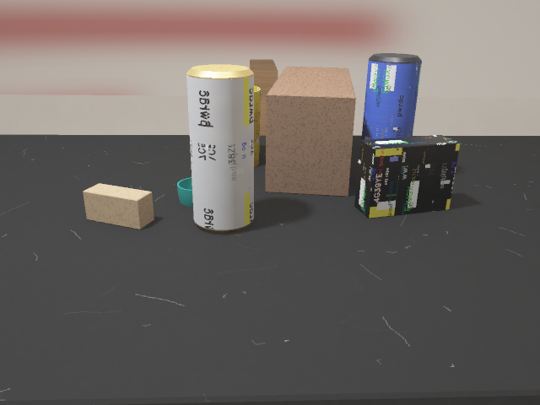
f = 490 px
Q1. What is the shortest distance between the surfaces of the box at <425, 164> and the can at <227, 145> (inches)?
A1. 4.0 inches

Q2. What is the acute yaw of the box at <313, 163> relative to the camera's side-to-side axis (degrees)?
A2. 83 degrees

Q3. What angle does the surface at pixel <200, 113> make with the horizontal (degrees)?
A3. 90 degrees

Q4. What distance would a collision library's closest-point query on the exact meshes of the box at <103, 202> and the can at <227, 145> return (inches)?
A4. 1.4 inches

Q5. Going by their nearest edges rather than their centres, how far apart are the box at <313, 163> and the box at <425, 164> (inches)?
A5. 1.0 inches

